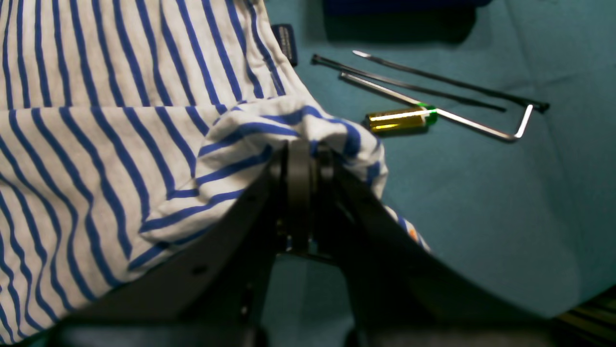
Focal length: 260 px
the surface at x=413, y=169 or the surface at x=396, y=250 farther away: surface at x=413, y=169
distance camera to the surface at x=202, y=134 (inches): 7.4
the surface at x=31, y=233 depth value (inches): 6.9
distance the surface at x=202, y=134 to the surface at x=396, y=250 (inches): 6.5
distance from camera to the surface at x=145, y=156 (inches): 7.3
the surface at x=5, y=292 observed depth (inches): 6.7
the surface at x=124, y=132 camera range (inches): 7.3
